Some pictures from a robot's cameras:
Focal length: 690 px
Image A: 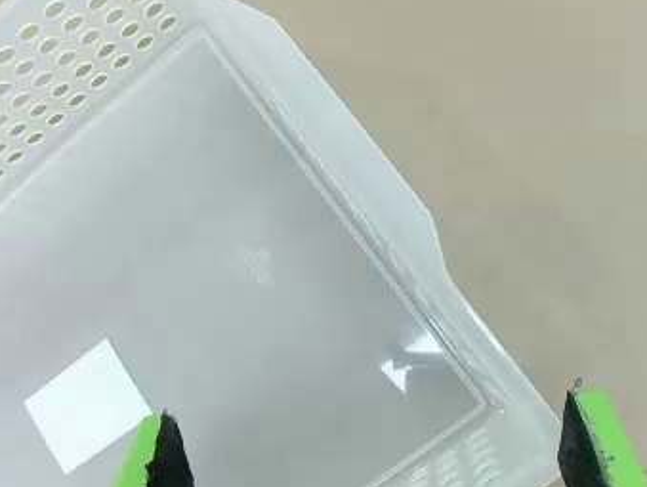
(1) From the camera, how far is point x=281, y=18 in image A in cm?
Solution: 26.3 cm
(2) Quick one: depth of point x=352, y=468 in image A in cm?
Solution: 24.2 cm
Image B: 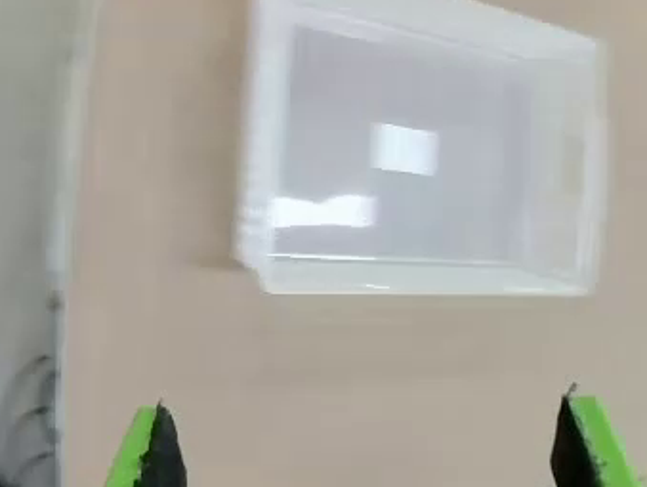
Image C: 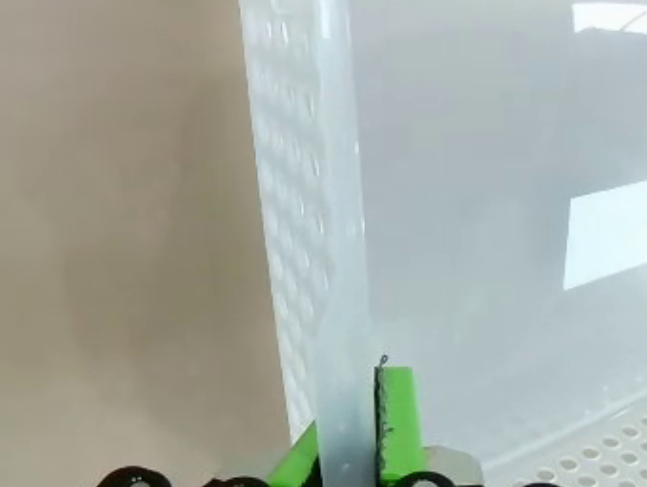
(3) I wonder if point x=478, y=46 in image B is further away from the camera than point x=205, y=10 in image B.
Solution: yes
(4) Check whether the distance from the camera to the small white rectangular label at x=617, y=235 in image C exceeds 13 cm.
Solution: yes
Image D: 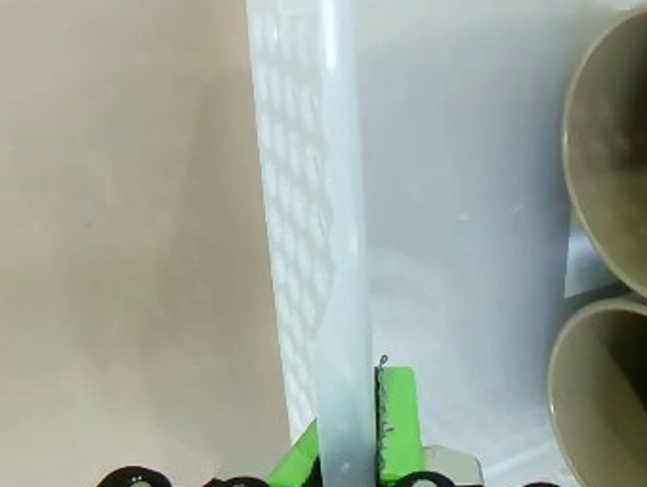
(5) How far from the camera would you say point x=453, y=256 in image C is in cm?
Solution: 23.1 cm
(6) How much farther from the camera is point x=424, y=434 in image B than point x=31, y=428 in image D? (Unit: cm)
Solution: 36.8 cm
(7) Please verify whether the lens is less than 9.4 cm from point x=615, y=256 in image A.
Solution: no
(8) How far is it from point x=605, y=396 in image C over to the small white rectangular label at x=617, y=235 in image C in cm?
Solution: 7.7 cm
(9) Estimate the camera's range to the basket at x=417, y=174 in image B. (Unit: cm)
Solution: 54.3 cm
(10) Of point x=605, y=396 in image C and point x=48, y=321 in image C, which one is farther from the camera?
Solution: point x=605, y=396 in image C
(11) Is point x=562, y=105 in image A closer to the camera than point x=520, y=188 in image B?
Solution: yes
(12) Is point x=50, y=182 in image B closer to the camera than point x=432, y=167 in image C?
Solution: no
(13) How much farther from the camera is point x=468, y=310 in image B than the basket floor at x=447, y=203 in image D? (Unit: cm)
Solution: 36.5 cm
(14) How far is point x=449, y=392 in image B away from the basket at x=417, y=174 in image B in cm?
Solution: 18.9 cm
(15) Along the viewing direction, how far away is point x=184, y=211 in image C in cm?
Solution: 19.8 cm
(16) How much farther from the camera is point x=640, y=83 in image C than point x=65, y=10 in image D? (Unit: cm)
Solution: 6.6 cm
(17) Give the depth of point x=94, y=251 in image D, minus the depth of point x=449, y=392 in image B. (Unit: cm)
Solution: -38.6 cm
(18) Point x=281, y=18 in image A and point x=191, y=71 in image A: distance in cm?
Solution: 4.2 cm
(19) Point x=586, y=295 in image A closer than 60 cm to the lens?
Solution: yes
